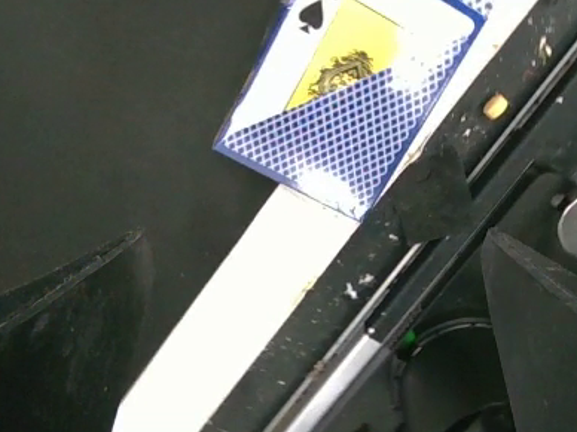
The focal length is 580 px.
sensor-to-spot at (576, 308) distance: 3.6 in
the spot at (519, 150) or the spot at (314, 368) farther away: The spot at (314, 368)
the spot at (550, 134) distance from viewpoint: 9.2 in
the spot at (338, 73) depth value: 8.0 in
estimated 3D distance, the spot at (518, 290) to the spot at (314, 368): 7.0 in
the spot at (103, 351) depth (from camera): 5.0 in
viewer distance to the spot at (518, 290): 4.7 in
